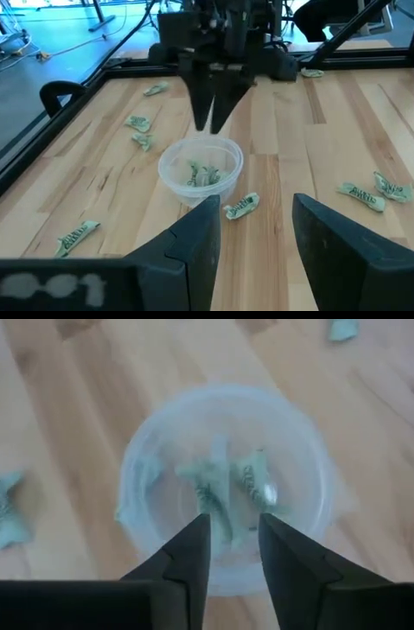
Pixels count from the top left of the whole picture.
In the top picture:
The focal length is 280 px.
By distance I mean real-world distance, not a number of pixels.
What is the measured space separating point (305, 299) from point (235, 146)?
0.193m

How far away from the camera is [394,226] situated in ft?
0.982

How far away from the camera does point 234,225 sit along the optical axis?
0.333 m

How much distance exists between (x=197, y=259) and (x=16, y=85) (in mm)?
3765

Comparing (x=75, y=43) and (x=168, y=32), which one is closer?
(x=168, y=32)

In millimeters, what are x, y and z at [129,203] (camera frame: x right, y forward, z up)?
(-102, 385, -64)

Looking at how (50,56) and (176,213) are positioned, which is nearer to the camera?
(176,213)

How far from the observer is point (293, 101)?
54.0cm

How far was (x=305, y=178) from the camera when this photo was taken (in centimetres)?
37.7

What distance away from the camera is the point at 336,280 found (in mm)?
69

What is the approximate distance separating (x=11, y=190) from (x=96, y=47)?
391.3 cm

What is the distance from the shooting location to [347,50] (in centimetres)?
66.0

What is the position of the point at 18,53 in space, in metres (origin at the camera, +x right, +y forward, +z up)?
(-2.392, 3.802, 1.293)

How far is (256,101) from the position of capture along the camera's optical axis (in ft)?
1.824

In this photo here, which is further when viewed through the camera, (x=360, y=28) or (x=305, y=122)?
(x=360, y=28)

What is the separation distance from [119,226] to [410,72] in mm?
670

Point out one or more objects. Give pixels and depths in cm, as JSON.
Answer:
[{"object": "cup", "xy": [200, 168], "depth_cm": 39.7}]

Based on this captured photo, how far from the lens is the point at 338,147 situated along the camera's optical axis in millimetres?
418
